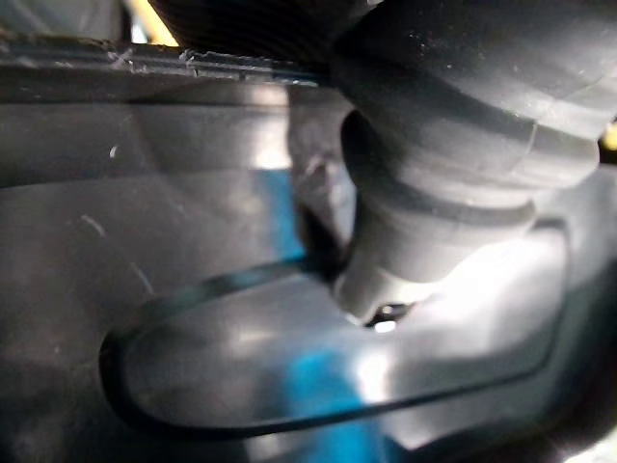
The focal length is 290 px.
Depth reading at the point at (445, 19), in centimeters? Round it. The point at (445, 19) has a depth from the camera of 5 cm.
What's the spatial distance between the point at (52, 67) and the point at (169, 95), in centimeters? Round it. From the point at (52, 67) to the point at (169, 95) it is 2 cm.
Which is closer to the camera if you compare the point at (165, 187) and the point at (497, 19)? Measured from the camera, the closer of the point at (165, 187) and the point at (497, 19) is the point at (497, 19).
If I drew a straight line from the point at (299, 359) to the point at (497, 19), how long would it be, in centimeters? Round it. The 3D distance between the point at (299, 359) and the point at (497, 19) comes to 11 cm.
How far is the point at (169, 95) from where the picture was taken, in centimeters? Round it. From where the picture was taken, the point at (169, 95) is about 8 cm away.
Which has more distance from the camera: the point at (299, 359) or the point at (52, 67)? Of the pair the point at (52, 67) and the point at (299, 359), the one farther out is the point at (299, 359).
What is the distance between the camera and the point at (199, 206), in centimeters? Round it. The point at (199, 206) has a depth from the camera of 9 cm.
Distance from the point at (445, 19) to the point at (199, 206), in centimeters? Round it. Going straight from the point at (199, 206) to the point at (445, 19) covers 8 cm.
